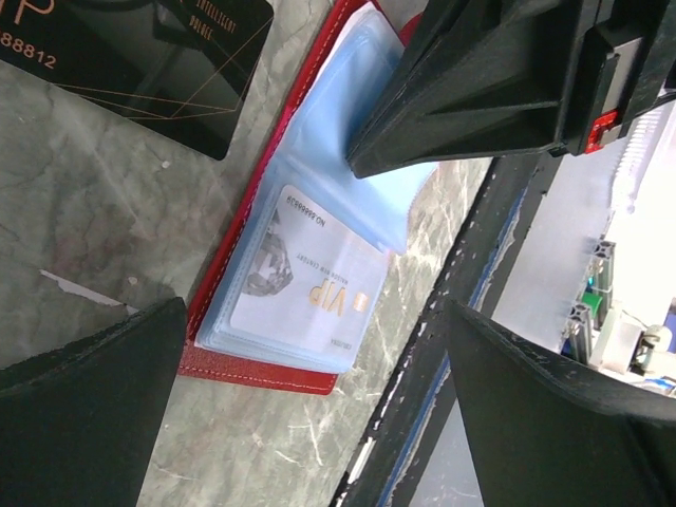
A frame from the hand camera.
Could you estimate how far the surface at 214,27 is from the camera?
(A) 5 inches
(B) 9 inches
A
I'd like the distance from the camera to the surface at 85,321.
(A) 10 inches
(B) 5 inches
B
How far apart, point to point, are the surface at 544,273 and the surface at 315,216?
(A) 17 inches
(B) 8 inches
(C) 34 inches
(D) 68 inches
A
Which of the surface at 128,378 and the surface at 439,177 is at the greater distance from the camera?
(A) the surface at 128,378
(B) the surface at 439,177
B
Kindly provide the distance between the surface at 439,177 and the surface at 164,440.
(A) 16 inches
(B) 8 inches
B
Find the depth of the surface at 544,273.
(A) 20 inches
(B) 3 inches
(C) 11 inches
(D) 6 inches
A
At what distance from the camera does the surface at 315,216 appear?
(A) 12 inches
(B) 7 inches
(C) 34 inches
(D) 20 inches
B
